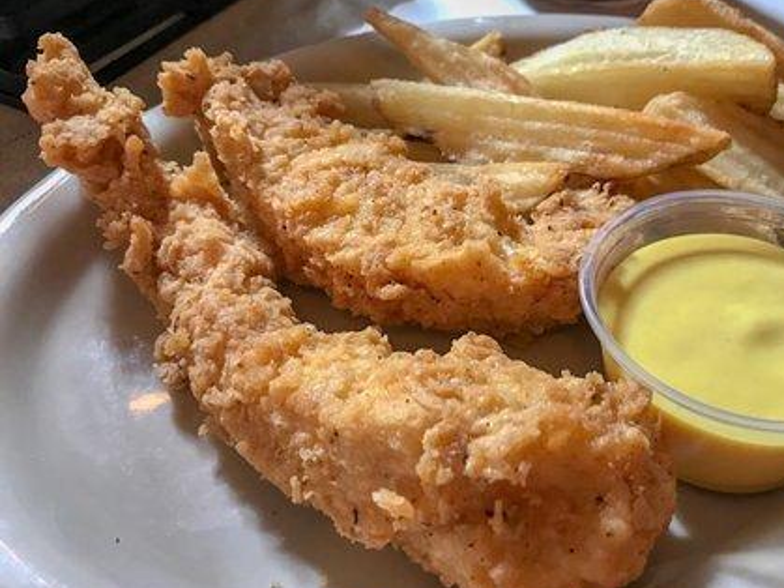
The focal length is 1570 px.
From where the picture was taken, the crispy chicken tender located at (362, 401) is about 0.27m away.
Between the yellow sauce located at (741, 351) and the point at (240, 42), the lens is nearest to the yellow sauce located at (741, 351).
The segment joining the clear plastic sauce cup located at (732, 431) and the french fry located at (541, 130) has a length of 0.09m.
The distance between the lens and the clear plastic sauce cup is 0.29m.
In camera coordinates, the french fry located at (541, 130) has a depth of 0.35m.
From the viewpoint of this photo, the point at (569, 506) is 0.26m away.
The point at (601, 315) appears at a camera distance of 0.31m.
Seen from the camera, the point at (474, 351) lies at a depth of 0.29m.
